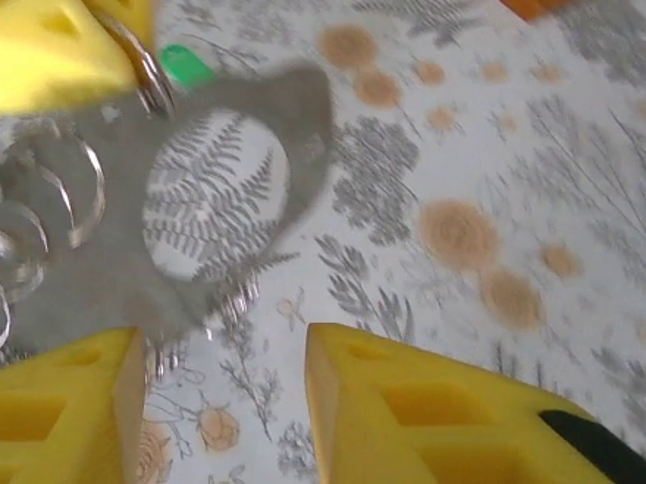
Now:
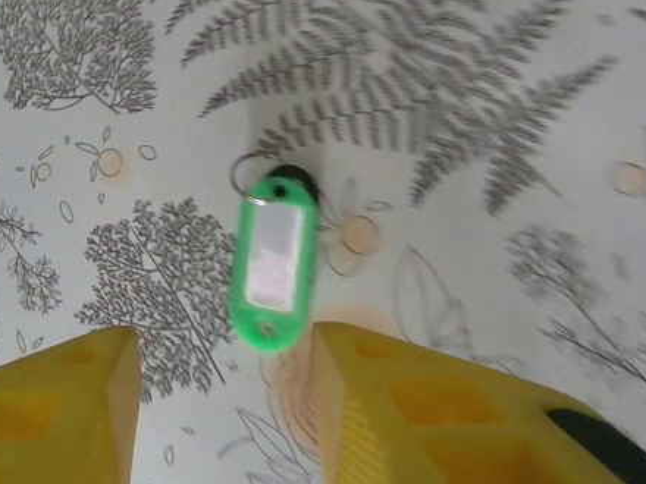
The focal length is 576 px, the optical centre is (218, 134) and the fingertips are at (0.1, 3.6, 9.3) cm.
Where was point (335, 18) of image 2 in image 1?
[192, 188]
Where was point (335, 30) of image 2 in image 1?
[189, 193]
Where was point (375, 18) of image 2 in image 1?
[209, 196]
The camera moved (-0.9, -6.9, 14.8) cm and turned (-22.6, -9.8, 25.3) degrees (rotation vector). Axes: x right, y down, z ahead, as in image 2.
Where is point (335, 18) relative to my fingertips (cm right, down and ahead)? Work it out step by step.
Same point in image 1: (192, 188)
Lens distortion: small
Without the rotation = (192, 188) rotated by (22.6, 9.8, -25.3) degrees = (265, -54)
Parallax in y = -54 − 18 = -72 px
Pixels from centre = -54 − 134 = -188 px
Depth = (focal length × move down − pixels from centre × move ahead) ÷ parallax = (576 × (-6.9) − (-188) × 14.8) ÷ (-72) = (-3974.4 − (-2782.4)) ÷ (-72) = -1192 ÷ (-72) = 16.6 cm
Right of the camera = (x − centre x) × depth ÷ focal length = (335 − 218) × 16.6 ÷ 576 = 3.4 cm
Down from the camera = (y − centre y) × depth ÷ focal length = (18 − 134) × 16.6 ÷ 576 = -3.3 cm
From the fingertips = (right, down, depth) − fingertips = (3.4, -3.3, 16.6) − (0.1, 3.6, 9.3) = (3.3, -6.9, 7.3) cm
Between the fingers? no
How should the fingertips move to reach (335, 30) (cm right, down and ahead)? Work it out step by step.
Same point in image 1: (189, 193)
Lens distortion: small
Without the rotation = (189, 193) rotated by (22.6, 9.8, -25.3) degrees = (264, -48)
Parallax in y = -48 − 30 = -78 px
Pixels from centre = -48 − 134 = -182 px
Depth = (focal length × move down − pixels from centre × move ahead) ÷ parallax = (576 × (-6.9) − (-182) × 14.8) ÷ (-78) = (-3974.4 − (-2693.6)) ÷ (-78) = -1280.8 ÷ (-78) = 16.4 cm
Right of the camera = (x − centre x) × depth ÷ focal length = (335 − 218) × 16.4 ÷ 576 = 3.3 cm
Down from the camera = (y − centre y) × depth ÷ focal length = (30 − 134) × 16.4 ÷ 576 = -3.0 cm
From the fingertips = (right, down, depth) − fingertips = (3.3, -3.0, 16.4) − (0.1, 3.6, 9.3) = (3.2, -6.6, 7.1) cm
Between the fingers? no
